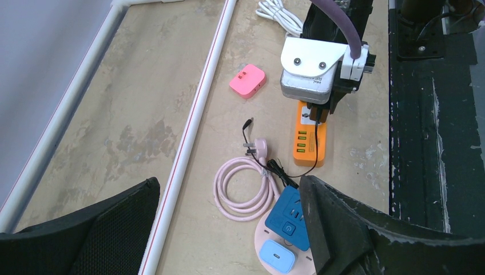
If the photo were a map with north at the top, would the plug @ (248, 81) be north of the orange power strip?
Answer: yes
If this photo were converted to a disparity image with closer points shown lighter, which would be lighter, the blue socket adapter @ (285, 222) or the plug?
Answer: the blue socket adapter
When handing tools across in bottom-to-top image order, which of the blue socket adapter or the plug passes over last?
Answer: the plug
